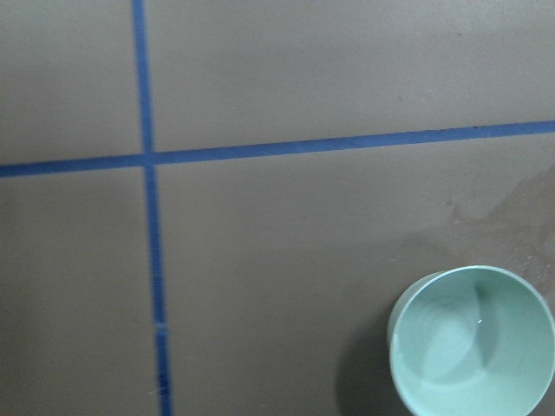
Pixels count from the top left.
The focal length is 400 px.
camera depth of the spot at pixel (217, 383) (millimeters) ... 332
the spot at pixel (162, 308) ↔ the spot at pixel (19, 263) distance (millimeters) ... 122
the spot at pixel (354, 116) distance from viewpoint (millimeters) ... 336
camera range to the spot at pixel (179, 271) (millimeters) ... 332
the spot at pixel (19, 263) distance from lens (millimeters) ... 328
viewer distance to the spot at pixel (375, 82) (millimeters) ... 336
